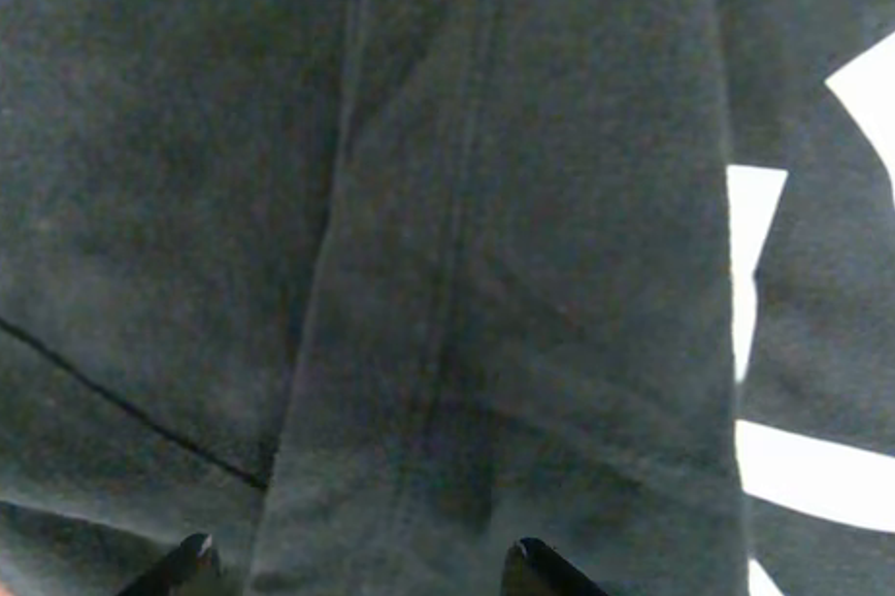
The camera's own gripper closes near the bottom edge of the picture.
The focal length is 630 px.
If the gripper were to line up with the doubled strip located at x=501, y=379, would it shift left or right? right
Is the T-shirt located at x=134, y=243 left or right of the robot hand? left
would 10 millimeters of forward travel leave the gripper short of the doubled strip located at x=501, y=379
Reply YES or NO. YES
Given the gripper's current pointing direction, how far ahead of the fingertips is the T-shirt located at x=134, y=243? 0.045 meters
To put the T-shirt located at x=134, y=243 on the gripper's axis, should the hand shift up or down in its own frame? up
